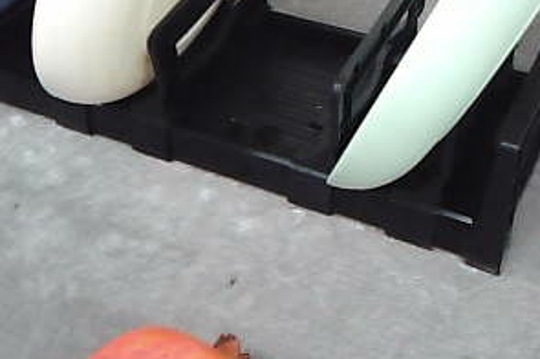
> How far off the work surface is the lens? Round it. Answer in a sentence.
The camera is at 30 cm.
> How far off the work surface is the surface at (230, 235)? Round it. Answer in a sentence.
It's 0 cm up.
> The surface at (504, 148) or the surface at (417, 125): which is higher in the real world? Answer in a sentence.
It's the surface at (417, 125).
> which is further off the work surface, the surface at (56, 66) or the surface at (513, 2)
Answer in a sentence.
The surface at (513, 2) is higher.
